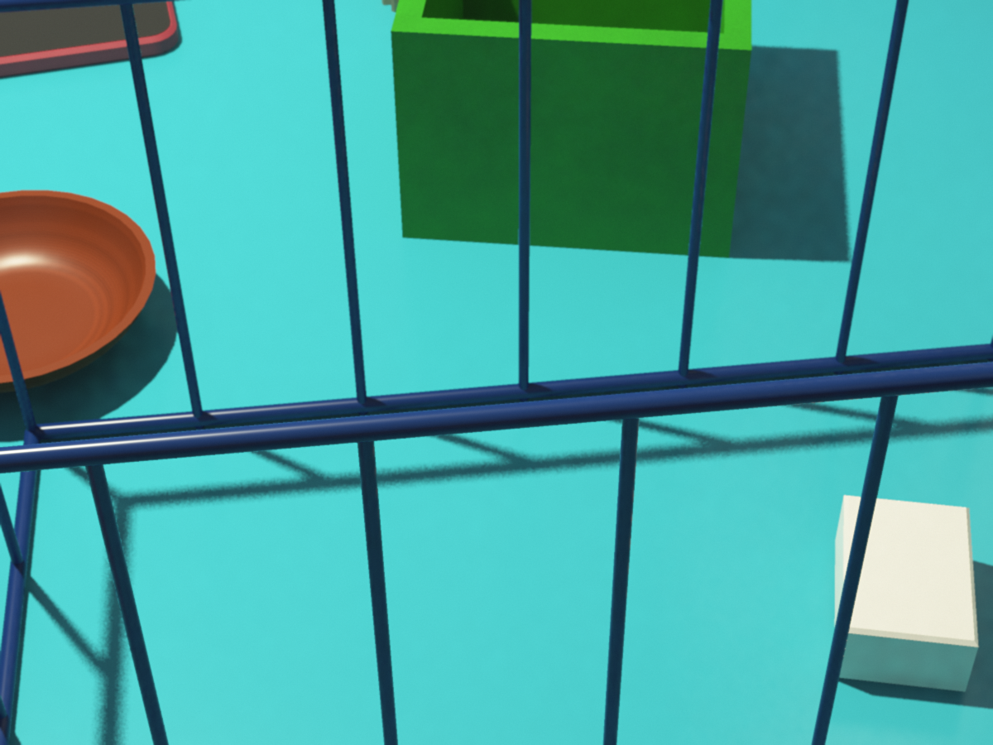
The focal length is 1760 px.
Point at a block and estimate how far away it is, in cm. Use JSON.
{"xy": [910, 595], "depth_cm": 43.5}
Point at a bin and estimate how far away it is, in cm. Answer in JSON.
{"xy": [582, 122], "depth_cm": 53.0}
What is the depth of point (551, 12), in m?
0.622
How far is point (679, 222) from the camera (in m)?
0.552
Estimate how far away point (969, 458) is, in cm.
49.6
